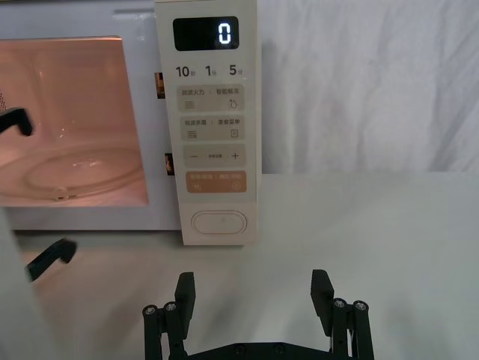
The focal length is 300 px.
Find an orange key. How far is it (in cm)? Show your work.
Position in the image: (217, 182)
Edges: (186, 182), (246, 181)
Apparent size = sqrt((246 - 186)^2 + (182 - 181)^2) = 60 px
True size ≈ 5.8 cm
Distance from the camera = focal length * true size / apparent size = 300 * 5.8 / 60 = 29.0 cm
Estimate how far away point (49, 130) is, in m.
0.555
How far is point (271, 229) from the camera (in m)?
0.369
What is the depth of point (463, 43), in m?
0.505
